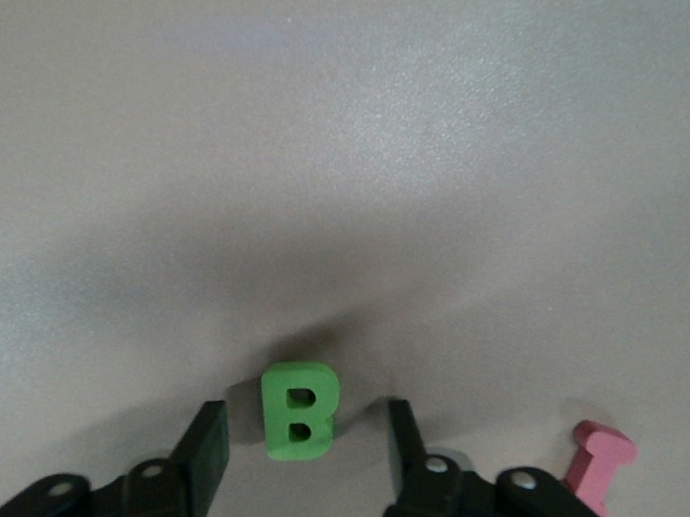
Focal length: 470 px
the pink letter depth:
6.0 inches
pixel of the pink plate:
not in the image
